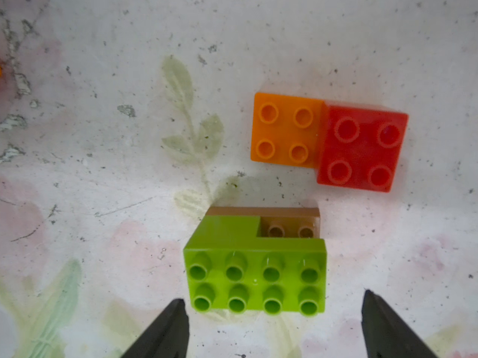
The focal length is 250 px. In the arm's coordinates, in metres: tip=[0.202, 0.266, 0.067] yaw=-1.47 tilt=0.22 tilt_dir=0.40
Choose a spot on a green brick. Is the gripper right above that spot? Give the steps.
Green brick: at (248, 271)
Spot straight below the gripper: (277, 283)
Error right in the picture ≈ -0.013 m
Error up in the picture ≈ 0.003 m
Picture right, in the arm's axes = (cos(yaw), sin(yaw)) = (cos(-1.47), sin(-1.47)) = (0.101, -0.995)
Picture up, in the arm's axes = (-sin(yaw), cos(yaw)) = (0.995, 0.101)
Move = error right × picture right + error up × picture up = -0.013 × (0.101, -0.995) + 0.003 × (0.995, 0.101) = (0.002, 0.013) m
Target = tip + move = (0.202, 0.266) + (0.002, 0.013) = (0.204, 0.279) m
Distance to move = √(0.002² + 0.013²) = 0.013 m
Lined up (within 0.02 m)? 0.013 < 0.02, so yes
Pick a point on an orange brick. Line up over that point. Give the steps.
Orange brick: at (285, 120)
Spot straight below the gripper: (277, 283)
Error right in the picture ≈ 0.002 m
Error up in the picture ≈ 0.063 m
Picture right, in the arm's axes = (cos(yaw), sin(yaw)) = (cos(-1.47), sin(-1.47)) = (0.101, -0.995)
Picture up, in the arm's axes = (-sin(yaw), cos(yaw)) = (0.995, 0.101)
Move = error right × picture right + error up × picture up = 0.002 × (0.101, -0.995) + 0.063 × (0.995, 0.101) = (0.063, 0.004) m
Target = tip + move = (0.202, 0.266) + (0.063, 0.004) = (0.265, 0.270) m
Distance to move = √(0.063² + 0.004²) = 0.063 m
Already lined up (within 0.02 m)? 0.063 ≥ 0.02, so no
